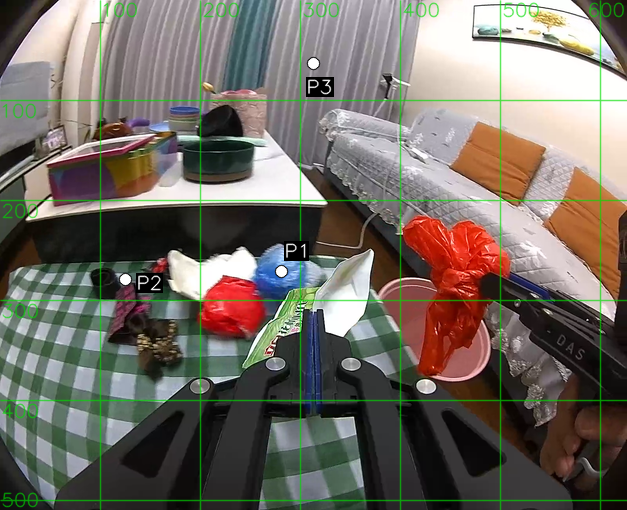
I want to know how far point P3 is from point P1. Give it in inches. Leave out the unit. 84.4
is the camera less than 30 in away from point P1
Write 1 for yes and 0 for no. 1
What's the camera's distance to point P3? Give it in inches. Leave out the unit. 63.3
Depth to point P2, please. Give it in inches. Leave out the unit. 11.2
